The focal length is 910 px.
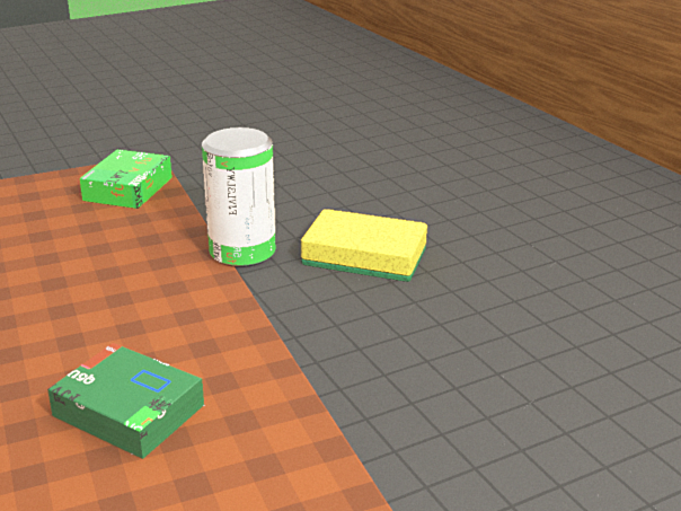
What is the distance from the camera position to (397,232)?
34.87 inches

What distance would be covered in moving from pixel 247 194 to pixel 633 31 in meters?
0.541

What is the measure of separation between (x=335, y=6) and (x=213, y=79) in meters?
0.426

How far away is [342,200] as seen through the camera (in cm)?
101.5

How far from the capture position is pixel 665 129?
3.550 ft

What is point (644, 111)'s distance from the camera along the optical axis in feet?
3.623

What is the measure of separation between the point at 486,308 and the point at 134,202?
40.7 centimetres

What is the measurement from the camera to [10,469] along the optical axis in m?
0.629

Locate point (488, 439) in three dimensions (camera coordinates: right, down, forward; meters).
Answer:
(0.107, 0.134, 0.668)

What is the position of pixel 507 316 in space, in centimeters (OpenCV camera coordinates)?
(14.8, 5.4, 81.1)

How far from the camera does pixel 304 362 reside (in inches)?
29.40

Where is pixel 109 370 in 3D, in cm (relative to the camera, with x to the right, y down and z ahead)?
(-17.6, 8.8, 68.7)

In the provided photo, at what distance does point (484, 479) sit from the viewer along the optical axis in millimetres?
631

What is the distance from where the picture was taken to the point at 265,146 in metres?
0.836

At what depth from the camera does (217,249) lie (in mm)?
875

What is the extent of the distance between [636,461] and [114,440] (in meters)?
0.370
